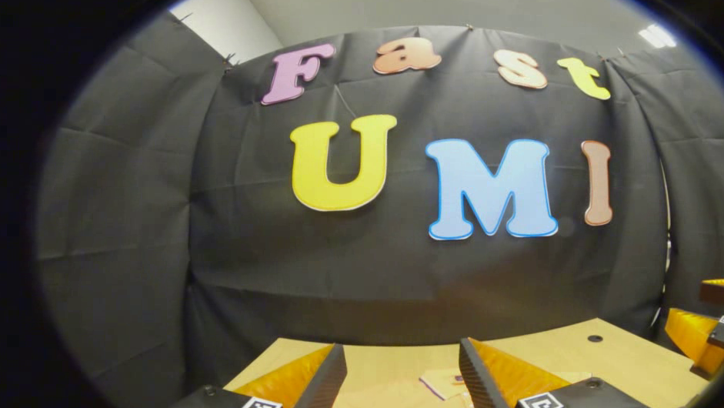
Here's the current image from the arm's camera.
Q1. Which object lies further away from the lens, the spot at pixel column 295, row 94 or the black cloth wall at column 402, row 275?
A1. The spot at pixel column 295, row 94.

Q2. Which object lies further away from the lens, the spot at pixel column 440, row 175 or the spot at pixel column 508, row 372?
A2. The spot at pixel column 440, row 175.

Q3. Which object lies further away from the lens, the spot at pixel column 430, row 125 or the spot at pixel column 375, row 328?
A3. The spot at pixel column 430, row 125.

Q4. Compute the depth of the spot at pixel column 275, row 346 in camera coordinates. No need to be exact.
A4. 66 cm.

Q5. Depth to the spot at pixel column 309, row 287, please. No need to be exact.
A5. 76 cm.

